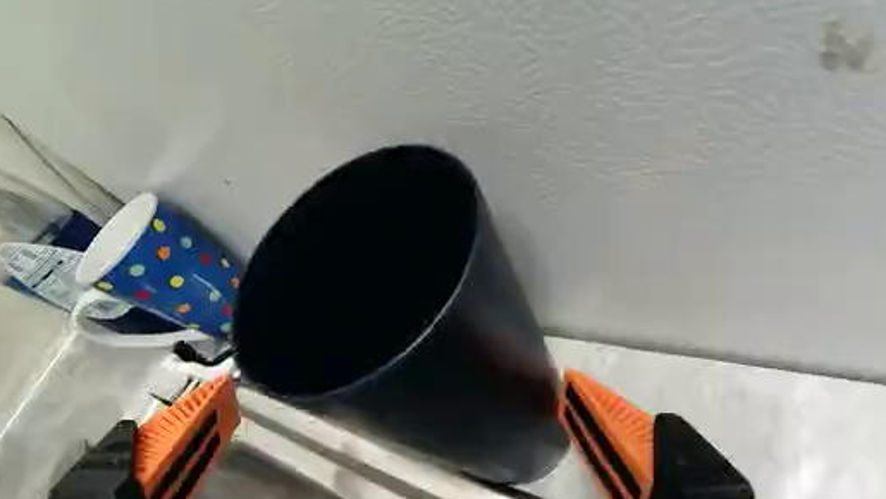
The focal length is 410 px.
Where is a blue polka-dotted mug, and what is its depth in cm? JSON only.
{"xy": [155, 262], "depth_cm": 31.4}
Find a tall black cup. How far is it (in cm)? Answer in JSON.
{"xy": [384, 319], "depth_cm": 18.6}
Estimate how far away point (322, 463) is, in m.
0.290
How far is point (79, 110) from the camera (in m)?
0.262
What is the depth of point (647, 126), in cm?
11.8
